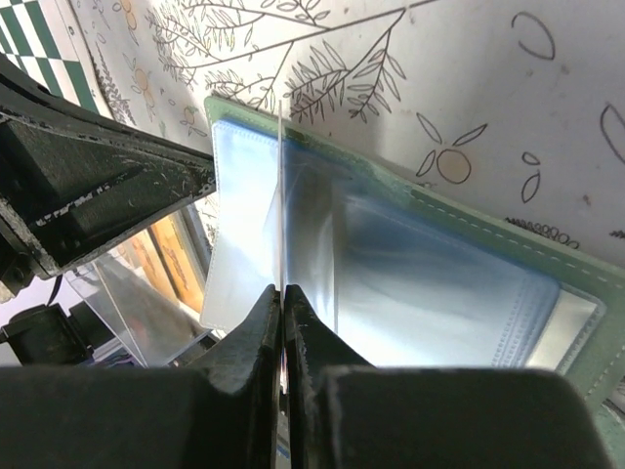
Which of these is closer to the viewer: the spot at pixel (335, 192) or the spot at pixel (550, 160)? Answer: the spot at pixel (550, 160)
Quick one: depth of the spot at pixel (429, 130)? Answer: 10.9 cm
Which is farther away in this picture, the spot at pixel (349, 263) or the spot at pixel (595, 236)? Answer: the spot at pixel (349, 263)
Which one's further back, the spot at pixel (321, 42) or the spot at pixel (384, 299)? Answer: the spot at pixel (384, 299)
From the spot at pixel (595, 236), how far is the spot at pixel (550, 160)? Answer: 1.9 cm
